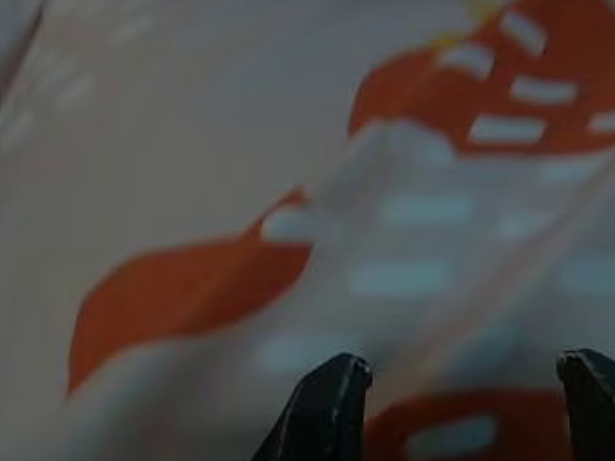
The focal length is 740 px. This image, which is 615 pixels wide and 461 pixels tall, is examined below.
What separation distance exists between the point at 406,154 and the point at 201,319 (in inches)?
2.16

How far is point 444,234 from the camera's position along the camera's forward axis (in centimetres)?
14.5

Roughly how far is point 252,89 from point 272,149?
2.4 cm

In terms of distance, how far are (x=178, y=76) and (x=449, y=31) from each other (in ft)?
0.225

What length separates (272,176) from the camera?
0.160m

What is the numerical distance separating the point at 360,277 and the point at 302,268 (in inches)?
0.43

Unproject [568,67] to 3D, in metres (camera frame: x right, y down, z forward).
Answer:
(0.060, -0.038, 0.170)

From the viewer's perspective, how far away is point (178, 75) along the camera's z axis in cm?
19.9

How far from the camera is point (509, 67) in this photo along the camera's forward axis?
16.7 cm

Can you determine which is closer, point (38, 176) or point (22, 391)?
point (22, 391)

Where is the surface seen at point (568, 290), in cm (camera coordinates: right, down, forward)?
(4.2, 1.0, 11.7)

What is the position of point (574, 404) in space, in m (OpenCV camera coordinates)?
(0.036, 0.023, 0.095)

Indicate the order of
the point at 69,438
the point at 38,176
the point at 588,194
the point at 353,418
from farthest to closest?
1. the point at 38,176
2. the point at 588,194
3. the point at 69,438
4. the point at 353,418

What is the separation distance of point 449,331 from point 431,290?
0.044 feet

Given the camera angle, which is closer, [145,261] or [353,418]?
[353,418]

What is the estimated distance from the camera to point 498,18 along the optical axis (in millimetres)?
176

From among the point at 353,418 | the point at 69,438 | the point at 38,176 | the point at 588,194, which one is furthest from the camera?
the point at 38,176

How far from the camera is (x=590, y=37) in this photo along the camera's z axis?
0.179m

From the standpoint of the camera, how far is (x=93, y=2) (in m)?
0.250

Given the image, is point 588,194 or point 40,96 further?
point 40,96

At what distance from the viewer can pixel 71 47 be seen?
233mm

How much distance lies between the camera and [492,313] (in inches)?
4.45
